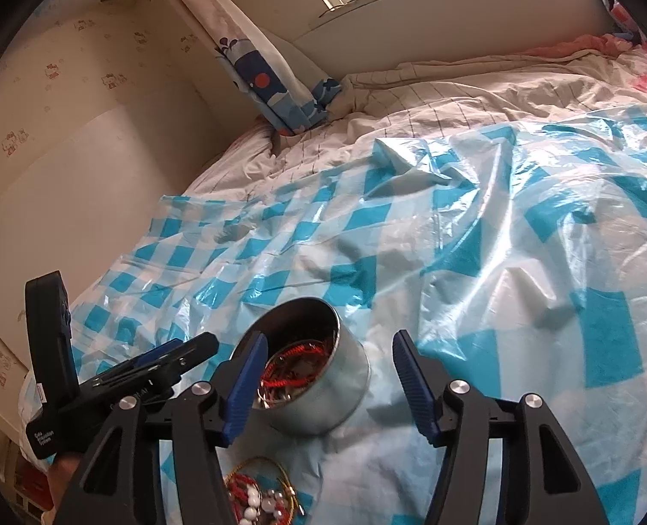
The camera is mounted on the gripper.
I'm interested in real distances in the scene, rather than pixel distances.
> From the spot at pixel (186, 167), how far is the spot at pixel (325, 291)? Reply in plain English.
My estimate is 102.0 cm.
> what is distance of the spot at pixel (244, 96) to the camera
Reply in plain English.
The depth is 97.9 cm.
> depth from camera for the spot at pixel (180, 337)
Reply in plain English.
Looks like 30.0 cm.
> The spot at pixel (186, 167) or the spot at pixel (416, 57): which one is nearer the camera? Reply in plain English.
The nearer one is the spot at pixel (416, 57).
